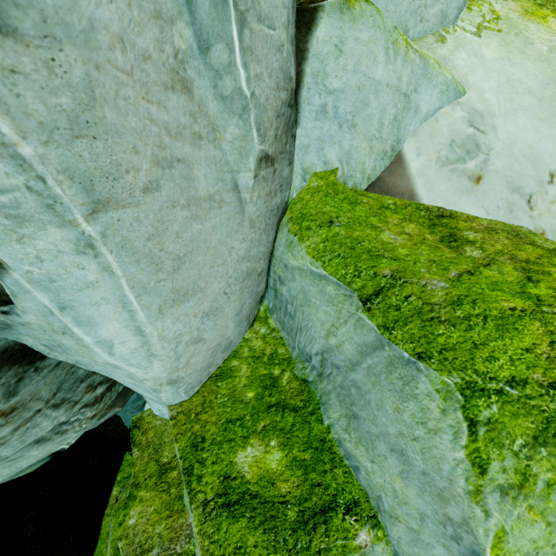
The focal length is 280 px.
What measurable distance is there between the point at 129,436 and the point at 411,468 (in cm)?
958

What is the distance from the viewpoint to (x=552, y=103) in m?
1.89

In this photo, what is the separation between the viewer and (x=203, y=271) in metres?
1.40

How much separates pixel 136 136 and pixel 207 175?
1.08 ft

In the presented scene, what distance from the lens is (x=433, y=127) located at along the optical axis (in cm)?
185

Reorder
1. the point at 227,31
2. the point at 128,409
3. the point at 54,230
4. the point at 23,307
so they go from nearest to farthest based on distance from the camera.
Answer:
the point at 54,230, the point at 227,31, the point at 23,307, the point at 128,409

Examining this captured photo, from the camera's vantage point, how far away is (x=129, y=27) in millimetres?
837

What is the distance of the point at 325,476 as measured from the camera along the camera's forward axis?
143 centimetres

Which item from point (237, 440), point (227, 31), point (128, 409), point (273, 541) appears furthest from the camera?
point (128, 409)

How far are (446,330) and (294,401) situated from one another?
1007mm

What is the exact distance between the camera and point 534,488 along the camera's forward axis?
911mm

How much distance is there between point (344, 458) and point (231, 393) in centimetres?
77

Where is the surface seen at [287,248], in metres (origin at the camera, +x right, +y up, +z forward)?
(0.06, 0.18, 1.69)

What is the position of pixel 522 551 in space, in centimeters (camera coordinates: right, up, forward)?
(82, -91, 93)

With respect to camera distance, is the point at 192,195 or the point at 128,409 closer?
the point at 192,195

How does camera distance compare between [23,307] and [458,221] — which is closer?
[23,307]

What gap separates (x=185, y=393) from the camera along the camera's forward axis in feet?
5.81

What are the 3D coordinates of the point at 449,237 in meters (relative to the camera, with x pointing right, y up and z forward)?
(0.98, 0.23, 1.58)

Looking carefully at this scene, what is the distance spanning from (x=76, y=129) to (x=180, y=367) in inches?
47.1

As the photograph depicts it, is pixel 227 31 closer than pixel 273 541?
Yes

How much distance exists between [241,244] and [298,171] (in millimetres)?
663

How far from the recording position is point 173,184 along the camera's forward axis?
3.66 feet

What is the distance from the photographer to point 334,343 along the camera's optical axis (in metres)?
1.45
